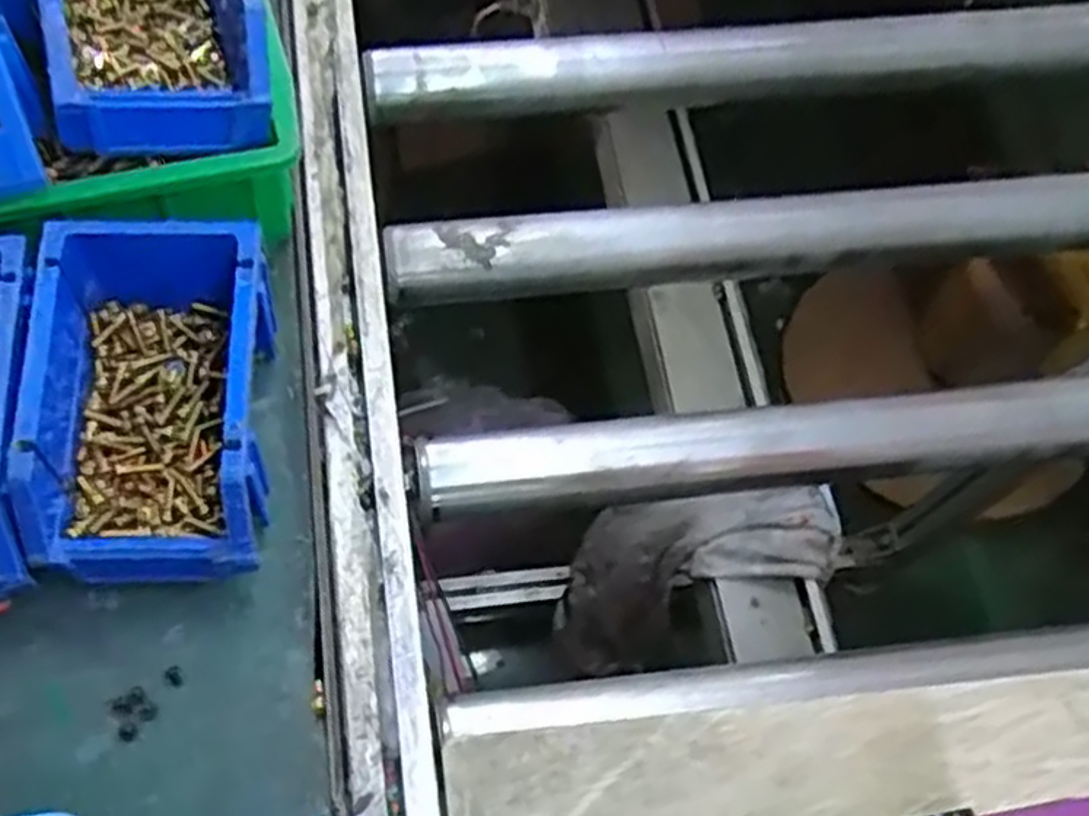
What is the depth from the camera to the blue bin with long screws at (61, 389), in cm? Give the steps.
Edges: (138, 222), (138, 583)
Actual size parallel to the image plane ≈ 17.0 cm
Size in the image = 583 - 222 = 361 px
Focal length ≈ 960 px
Depth = focal length × actual size / size in the image = 960 × 17.0 / 361 = 45.2 cm
